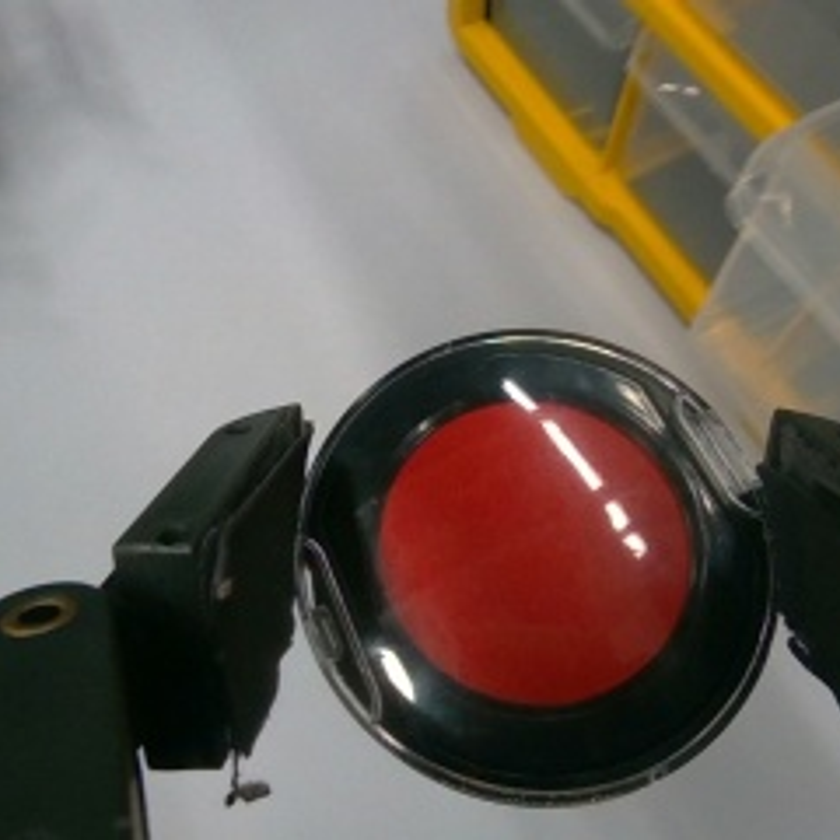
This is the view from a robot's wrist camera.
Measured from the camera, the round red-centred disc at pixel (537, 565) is 8.0 centimeters away.
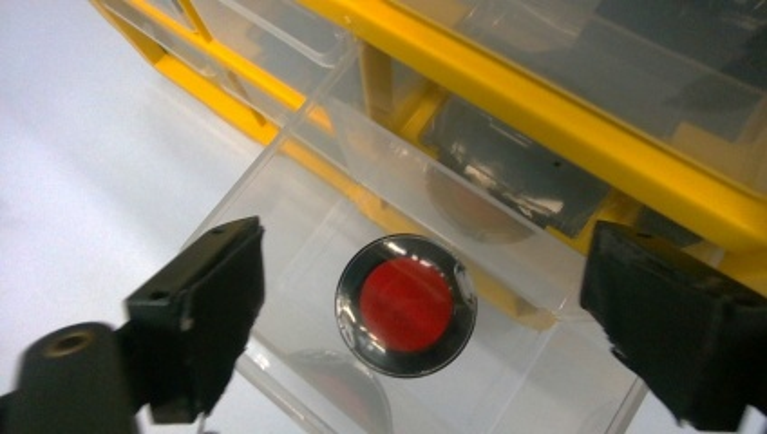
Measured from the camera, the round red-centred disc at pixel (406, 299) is 17.1 centimeters away.
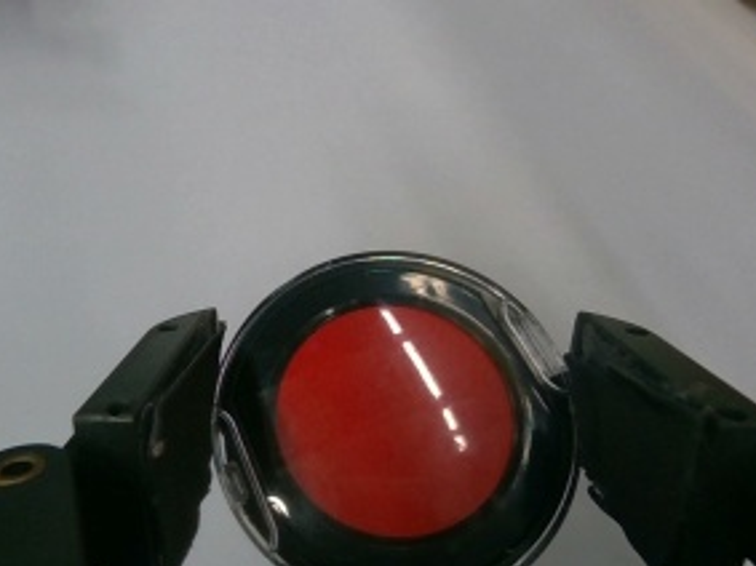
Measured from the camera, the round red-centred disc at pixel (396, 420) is 8.1 centimeters away.
